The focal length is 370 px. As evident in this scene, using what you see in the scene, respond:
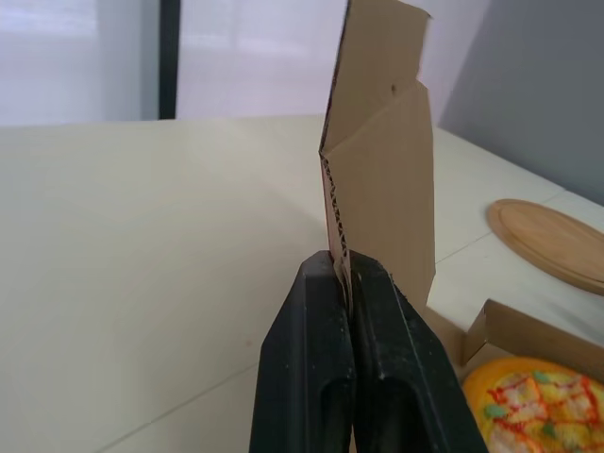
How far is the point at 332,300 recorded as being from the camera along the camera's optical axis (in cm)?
7.0

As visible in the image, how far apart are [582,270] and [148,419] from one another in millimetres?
507

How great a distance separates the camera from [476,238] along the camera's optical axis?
484 mm

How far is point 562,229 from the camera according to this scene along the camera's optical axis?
54.9 cm

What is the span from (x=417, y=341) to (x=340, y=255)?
0.025m

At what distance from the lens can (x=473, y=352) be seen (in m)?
0.275

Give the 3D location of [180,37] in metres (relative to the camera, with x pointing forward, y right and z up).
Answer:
(0.682, -0.229, 0.351)

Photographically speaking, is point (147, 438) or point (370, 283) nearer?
point (370, 283)

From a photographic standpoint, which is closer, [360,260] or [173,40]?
[360,260]

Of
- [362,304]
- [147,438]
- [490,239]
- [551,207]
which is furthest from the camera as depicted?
[551,207]

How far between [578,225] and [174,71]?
74.8cm

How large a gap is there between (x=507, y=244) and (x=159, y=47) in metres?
0.651

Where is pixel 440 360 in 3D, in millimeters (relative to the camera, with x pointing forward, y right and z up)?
(61, 23, -22)

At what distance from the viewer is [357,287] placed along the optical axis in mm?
73

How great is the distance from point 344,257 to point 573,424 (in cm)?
24.8

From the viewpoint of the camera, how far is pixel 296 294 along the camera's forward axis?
0.073 metres

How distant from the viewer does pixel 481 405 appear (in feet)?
0.758

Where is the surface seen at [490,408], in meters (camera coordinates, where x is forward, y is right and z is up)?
(0.229, 0.116, -0.114)

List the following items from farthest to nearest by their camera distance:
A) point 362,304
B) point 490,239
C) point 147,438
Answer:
point 490,239 > point 147,438 > point 362,304

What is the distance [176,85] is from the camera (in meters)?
0.710

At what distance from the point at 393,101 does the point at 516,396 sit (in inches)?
8.30

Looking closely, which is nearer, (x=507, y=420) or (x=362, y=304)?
(x=362, y=304)

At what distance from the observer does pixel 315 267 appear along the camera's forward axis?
0.080 m
